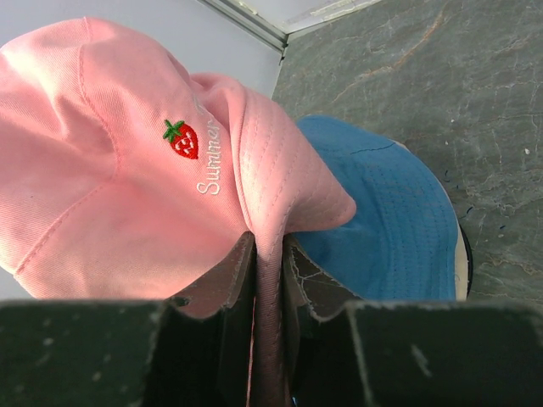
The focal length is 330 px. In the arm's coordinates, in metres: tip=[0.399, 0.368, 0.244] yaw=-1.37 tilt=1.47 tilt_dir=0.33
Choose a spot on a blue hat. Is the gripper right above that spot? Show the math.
Blue hat: pixel (400, 250)
Where the gripper would land: (378, 275)
Offset right in the picture ≈ 0.008 m
Offset up in the picture ≈ 0.017 m
Picture right, in the arm's axes = (cos(yaw), sin(yaw)) = (cos(-1.37), sin(-1.37)) = (0.199, -0.980)
Picture up, in the arm's axes = (-sin(yaw), cos(yaw)) = (0.980, 0.199)
Move = offset right · picture right + offset up · picture up = 0.008 · (0.199, -0.980) + 0.017 · (0.980, 0.199) = (0.018, -0.004) m
New position = tip + move = (0.399, 0.368) + (0.018, -0.004) = (0.417, 0.364) m
Distance to move = √(0.018² + (-0.004)²) = 0.018 m
Lined up (within 0.02 m)? 0.018 < 0.02, so yes
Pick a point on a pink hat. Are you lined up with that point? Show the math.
Pink hat: pixel (140, 163)
Where the gripper would land: (378, 275)
Offset right in the picture ≈ -0.019 m
Offset up in the picture ≈ 0.028 m
Picture right, in the arm's axes = (cos(yaw), sin(yaw)) = (cos(-1.37), sin(-1.37)) = (0.199, -0.980)
Picture up, in the arm's axes = (-sin(yaw), cos(yaw)) = (0.980, 0.199)
Move = offset right · picture right + offset up · picture up = -0.019 · (0.199, -0.980) + 0.028 · (0.980, 0.199) = (0.024, 0.024) m
New position = tip + move = (0.399, 0.368) + (0.024, 0.024) = (0.423, 0.392) m
Distance to move = √(0.024² + 0.024²) = 0.034 m
Lined up (within 0.02 m)? 0.034 ≥ 0.02, so no
